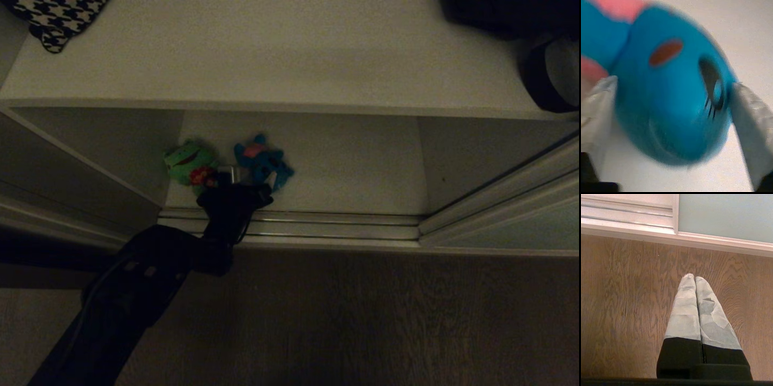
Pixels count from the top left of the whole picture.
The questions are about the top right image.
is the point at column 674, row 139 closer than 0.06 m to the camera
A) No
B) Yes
A) No
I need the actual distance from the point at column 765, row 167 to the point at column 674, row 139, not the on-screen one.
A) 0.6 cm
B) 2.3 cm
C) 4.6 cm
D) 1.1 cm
C) 4.6 cm
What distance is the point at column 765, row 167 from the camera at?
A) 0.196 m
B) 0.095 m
B) 0.095 m
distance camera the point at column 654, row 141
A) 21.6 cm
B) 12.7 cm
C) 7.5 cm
B) 12.7 cm
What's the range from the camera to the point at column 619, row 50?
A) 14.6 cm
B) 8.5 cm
A) 14.6 cm
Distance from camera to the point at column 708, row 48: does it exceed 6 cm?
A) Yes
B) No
A) Yes
